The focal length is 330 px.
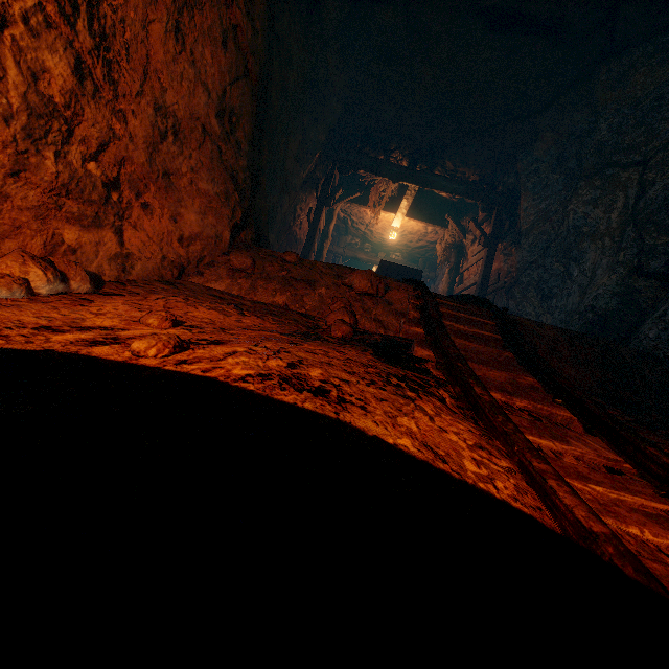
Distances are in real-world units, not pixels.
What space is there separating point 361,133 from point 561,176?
14.4ft

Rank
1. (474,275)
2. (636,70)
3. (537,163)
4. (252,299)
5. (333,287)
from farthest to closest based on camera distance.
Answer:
(474,275) → (537,163) → (636,70) → (333,287) → (252,299)

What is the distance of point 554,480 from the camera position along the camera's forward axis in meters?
0.98

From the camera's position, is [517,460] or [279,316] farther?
[279,316]

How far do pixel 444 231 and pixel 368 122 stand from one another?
506 centimetres

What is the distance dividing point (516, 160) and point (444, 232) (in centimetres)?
364

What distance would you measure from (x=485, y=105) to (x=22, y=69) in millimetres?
7106

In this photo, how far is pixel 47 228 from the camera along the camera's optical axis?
1961mm

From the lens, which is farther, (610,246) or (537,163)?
(537,163)

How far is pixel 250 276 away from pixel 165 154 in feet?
3.63

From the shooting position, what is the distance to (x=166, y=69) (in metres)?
2.41

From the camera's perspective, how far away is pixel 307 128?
6609mm

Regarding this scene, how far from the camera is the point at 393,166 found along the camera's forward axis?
774cm

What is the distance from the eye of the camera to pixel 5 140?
5.45 feet

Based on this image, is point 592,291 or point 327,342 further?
point 592,291

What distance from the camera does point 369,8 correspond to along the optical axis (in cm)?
518

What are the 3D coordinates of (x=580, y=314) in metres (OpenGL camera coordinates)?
(3.20, 0.26, -4.34)

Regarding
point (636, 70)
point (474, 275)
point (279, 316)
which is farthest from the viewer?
point (474, 275)

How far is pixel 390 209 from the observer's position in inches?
410

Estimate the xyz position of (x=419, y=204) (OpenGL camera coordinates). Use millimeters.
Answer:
(2577, 3936, -10117)

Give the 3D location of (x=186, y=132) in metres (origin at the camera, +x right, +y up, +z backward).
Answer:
(-1.18, 1.61, -2.67)

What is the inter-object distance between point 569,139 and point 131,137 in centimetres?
729

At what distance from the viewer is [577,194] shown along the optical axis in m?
5.83
